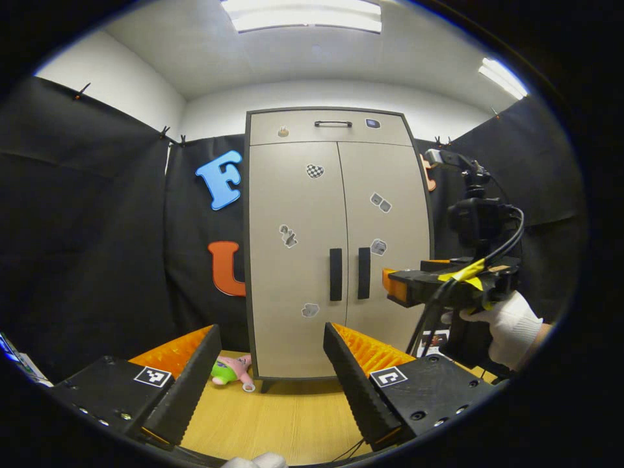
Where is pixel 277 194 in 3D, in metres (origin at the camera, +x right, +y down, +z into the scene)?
(-0.087, -0.117, 0.520)

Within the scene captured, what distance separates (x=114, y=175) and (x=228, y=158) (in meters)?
0.59

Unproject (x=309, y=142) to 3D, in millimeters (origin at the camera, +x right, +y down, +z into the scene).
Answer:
(1, -294, 542)

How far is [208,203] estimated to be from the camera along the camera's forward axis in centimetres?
93.4

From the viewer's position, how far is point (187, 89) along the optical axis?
48.45 inches

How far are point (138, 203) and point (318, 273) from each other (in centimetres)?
85.1

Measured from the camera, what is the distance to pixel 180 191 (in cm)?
91.5

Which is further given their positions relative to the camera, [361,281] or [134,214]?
[134,214]

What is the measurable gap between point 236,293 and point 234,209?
0.46 metres

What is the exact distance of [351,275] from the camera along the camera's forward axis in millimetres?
522

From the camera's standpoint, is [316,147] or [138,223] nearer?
[316,147]

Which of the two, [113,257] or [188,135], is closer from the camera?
[113,257]

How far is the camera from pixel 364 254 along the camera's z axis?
521mm

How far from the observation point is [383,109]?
1377mm

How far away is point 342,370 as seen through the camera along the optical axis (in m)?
0.10

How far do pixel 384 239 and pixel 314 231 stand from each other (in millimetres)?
190

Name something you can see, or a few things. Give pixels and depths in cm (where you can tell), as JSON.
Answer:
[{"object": "wooden floor", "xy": [286, 416]}, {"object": "beige double-door shoe cabinet", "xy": [338, 214], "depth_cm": 53.0}, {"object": "black handle", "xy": [333, 123], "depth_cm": 55.4}]

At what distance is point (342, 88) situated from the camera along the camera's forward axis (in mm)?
1397
